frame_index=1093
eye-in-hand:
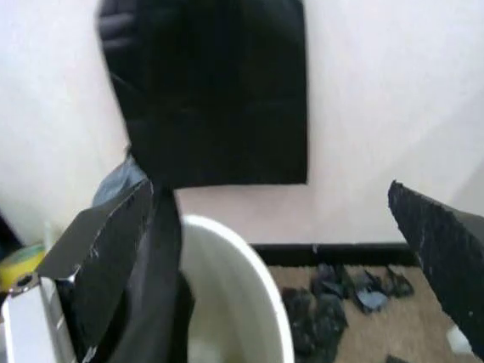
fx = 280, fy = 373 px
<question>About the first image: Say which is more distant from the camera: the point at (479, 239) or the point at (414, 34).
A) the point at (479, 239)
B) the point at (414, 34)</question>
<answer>B) the point at (414, 34)</answer>
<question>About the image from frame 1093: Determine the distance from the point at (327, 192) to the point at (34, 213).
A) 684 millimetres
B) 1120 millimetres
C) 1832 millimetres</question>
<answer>A) 684 millimetres</answer>
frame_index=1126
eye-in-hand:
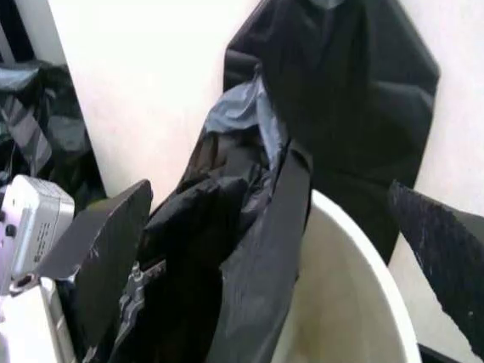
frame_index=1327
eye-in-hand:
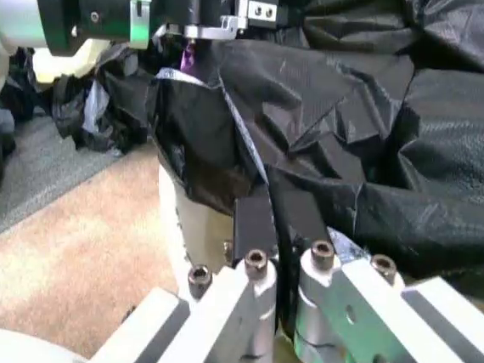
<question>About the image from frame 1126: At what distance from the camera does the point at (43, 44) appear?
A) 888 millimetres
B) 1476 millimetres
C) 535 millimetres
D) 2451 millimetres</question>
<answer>A) 888 millimetres</answer>
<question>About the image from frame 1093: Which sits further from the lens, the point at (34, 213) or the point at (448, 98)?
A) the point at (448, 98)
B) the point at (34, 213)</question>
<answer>B) the point at (34, 213)</answer>
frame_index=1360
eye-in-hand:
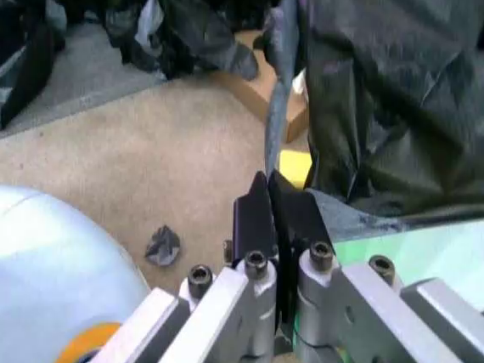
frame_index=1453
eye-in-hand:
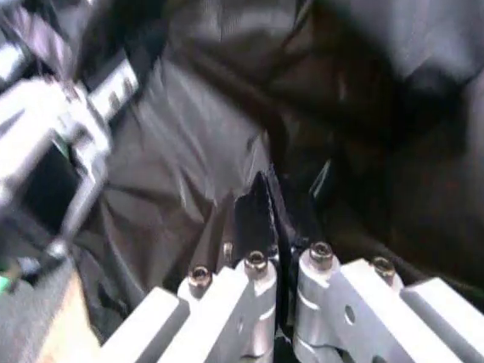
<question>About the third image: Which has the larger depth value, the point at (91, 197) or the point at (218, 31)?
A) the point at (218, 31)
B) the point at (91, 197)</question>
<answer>B) the point at (91, 197)</answer>
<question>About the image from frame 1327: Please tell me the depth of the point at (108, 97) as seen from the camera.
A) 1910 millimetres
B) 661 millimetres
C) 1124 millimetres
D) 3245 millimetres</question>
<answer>B) 661 millimetres</answer>
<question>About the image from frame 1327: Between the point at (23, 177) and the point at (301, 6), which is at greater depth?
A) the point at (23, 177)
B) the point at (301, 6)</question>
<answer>A) the point at (23, 177)</answer>
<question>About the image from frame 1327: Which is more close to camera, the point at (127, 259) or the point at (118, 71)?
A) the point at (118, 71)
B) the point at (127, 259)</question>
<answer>B) the point at (127, 259)</answer>
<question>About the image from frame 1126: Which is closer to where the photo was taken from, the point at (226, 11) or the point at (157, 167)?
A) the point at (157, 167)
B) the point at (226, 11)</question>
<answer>B) the point at (226, 11)</answer>
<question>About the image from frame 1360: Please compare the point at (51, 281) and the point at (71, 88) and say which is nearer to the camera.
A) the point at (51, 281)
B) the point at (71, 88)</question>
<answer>A) the point at (51, 281)</answer>
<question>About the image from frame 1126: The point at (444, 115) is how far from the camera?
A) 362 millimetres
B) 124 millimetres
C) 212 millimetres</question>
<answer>A) 362 millimetres</answer>
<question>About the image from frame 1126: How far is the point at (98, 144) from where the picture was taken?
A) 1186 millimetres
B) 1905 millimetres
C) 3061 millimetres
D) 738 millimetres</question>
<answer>D) 738 millimetres</answer>
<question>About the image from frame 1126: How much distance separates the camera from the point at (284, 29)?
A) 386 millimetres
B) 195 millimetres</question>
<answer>A) 386 millimetres</answer>
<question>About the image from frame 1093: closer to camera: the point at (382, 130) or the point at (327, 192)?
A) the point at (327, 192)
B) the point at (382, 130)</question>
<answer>B) the point at (382, 130)</answer>
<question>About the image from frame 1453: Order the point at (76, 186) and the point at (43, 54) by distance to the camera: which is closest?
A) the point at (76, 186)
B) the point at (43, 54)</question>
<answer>A) the point at (76, 186)</answer>
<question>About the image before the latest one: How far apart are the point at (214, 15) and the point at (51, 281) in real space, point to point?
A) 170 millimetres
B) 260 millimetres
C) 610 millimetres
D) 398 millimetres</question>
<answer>C) 610 millimetres</answer>
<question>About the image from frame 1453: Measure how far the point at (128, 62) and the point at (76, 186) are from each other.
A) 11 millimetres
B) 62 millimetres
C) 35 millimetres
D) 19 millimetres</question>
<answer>B) 62 millimetres</answer>
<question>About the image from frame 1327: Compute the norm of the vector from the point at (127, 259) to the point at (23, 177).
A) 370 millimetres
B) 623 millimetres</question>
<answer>A) 370 millimetres</answer>
